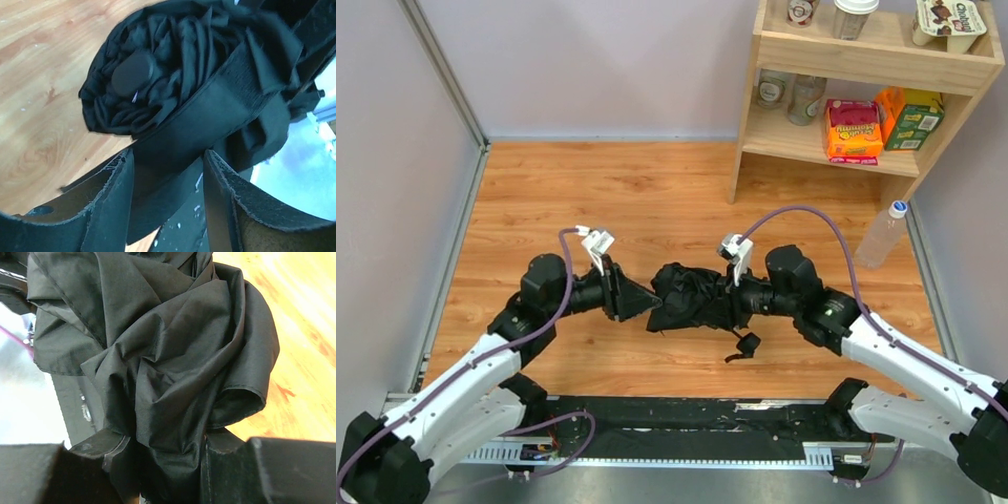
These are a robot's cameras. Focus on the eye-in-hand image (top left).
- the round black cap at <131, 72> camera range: 13cm
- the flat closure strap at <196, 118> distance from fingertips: 3cm
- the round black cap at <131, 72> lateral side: Left
